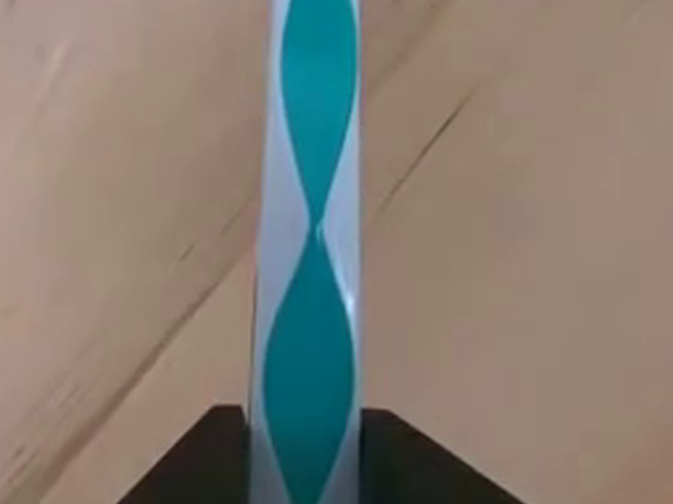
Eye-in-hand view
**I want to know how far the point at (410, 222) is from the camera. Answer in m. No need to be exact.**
0.17 metres

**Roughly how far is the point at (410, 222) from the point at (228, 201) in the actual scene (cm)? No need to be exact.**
4 centimetres

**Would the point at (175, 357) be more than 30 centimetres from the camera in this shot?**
no

